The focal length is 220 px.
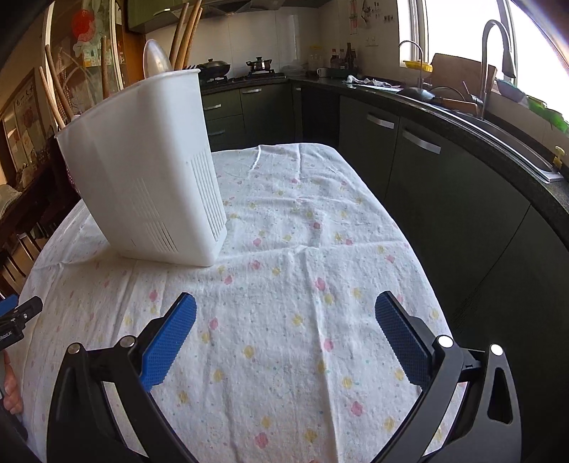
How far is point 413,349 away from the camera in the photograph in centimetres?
6.6

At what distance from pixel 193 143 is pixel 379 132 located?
62.1 centimetres

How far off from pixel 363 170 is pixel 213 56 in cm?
190.2

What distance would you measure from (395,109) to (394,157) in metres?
0.142

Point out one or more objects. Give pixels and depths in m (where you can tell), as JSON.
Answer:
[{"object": "white plastic utensil holder", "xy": [149, 177], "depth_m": 0.124}, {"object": "cloth", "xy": [292, 285], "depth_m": 0.169}, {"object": "tall tap", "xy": [485, 59]}, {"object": "pale spoon bowl", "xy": [156, 60]}]

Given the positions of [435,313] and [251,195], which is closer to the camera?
[435,313]

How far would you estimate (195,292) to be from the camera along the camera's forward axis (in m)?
0.168

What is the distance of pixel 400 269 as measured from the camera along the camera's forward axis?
0.169 m

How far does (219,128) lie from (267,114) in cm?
39.9

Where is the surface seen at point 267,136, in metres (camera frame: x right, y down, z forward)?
(-0.127, -0.820, 1.694)

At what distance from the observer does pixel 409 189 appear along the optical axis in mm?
508

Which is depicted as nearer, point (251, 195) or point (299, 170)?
point (251, 195)

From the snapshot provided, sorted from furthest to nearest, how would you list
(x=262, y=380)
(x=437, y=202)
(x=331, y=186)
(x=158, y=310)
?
(x=437, y=202) > (x=331, y=186) > (x=158, y=310) > (x=262, y=380)

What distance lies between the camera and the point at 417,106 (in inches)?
15.35

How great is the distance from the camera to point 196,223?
6.10 inches

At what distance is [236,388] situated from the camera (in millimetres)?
112

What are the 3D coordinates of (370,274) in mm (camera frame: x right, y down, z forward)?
(73, 32, 170)

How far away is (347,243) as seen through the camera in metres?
0.197
